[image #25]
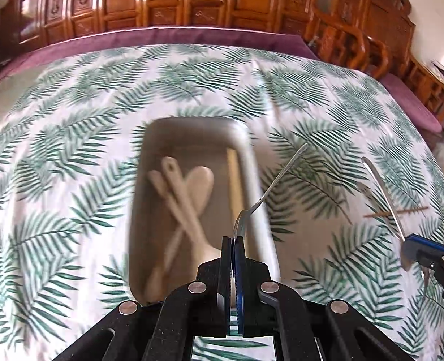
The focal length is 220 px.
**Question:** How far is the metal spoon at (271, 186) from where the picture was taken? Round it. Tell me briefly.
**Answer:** Maybe 0.27m.

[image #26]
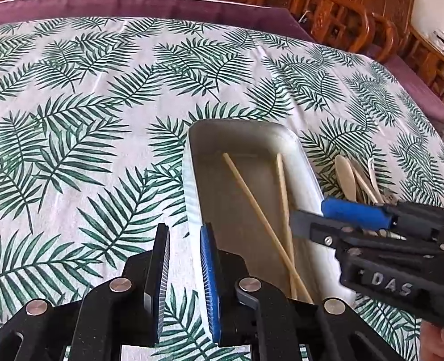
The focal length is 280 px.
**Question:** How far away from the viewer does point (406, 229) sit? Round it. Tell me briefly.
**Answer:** Somewhere near 0.17m.

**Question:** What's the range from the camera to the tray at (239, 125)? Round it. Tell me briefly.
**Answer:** 0.28m or so.

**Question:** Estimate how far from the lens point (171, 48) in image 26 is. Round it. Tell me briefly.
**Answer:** 0.44m.

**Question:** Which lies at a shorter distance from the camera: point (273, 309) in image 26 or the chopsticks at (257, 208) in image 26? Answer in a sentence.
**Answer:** That would be point (273, 309) in image 26.

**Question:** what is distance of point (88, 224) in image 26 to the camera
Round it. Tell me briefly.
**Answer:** 0.23m, roughly.

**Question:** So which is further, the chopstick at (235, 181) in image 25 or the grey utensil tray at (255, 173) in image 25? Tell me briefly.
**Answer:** the chopstick

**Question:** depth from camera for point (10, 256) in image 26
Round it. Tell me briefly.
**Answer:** Depth: 0.19m.

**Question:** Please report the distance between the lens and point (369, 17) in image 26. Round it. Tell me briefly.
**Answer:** 0.67m or so.

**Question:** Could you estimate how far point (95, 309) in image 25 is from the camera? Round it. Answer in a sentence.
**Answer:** The depth is 0.17m.

